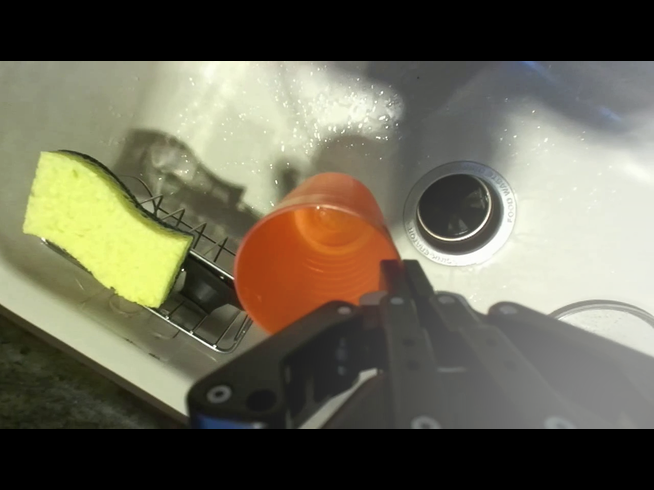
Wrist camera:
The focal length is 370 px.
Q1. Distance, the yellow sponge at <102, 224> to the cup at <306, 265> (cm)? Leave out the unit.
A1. 16

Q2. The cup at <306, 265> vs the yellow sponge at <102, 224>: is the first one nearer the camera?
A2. yes

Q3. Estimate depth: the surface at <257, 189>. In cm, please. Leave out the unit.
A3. 41

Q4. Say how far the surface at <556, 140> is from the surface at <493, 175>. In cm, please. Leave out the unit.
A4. 6

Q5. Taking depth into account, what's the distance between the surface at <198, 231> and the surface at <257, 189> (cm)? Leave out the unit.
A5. 8

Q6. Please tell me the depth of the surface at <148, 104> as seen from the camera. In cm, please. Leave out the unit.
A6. 37

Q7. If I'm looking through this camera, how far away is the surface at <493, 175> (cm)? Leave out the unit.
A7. 38

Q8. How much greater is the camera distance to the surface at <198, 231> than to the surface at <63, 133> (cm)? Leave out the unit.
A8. 12

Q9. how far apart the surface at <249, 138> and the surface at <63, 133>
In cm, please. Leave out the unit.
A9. 16

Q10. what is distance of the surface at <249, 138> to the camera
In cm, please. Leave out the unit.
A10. 40

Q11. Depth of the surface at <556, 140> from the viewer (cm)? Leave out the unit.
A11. 36

